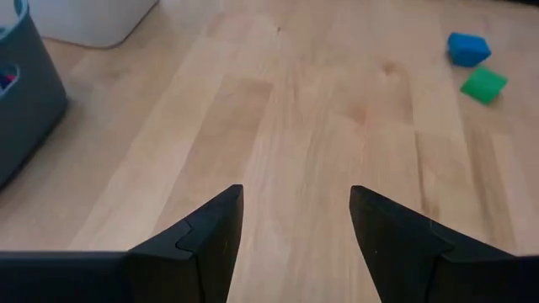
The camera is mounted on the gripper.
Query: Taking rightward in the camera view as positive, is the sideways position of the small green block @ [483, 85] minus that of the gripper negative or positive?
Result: Positive
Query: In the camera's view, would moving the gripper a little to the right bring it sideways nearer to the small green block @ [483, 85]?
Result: Yes
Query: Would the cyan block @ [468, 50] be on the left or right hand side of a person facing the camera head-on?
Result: Left
